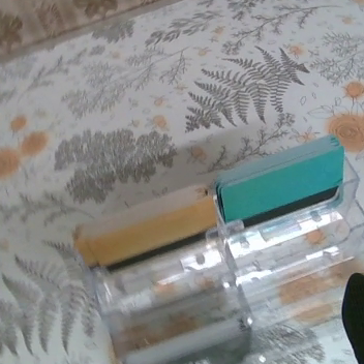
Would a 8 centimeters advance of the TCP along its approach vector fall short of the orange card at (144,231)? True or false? True.
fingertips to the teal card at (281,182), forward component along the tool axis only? About 16.3 centimeters.
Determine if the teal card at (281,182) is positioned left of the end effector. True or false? False.
